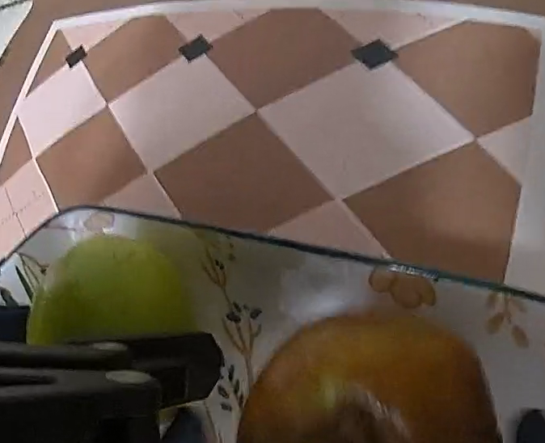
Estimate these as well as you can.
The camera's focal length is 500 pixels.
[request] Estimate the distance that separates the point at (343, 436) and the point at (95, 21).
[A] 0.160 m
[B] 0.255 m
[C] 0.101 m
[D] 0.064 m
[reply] [B] 0.255 m
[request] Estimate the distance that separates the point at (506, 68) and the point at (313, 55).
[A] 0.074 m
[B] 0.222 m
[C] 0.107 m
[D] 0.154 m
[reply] [A] 0.074 m
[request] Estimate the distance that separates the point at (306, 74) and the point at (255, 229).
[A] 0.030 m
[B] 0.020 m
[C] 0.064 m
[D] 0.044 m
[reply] [C] 0.064 m
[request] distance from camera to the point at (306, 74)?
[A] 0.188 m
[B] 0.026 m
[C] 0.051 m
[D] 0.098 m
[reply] [A] 0.188 m
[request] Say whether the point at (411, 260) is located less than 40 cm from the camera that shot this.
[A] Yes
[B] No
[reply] [A] Yes
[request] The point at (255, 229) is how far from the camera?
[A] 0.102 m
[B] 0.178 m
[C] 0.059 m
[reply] [B] 0.178 m
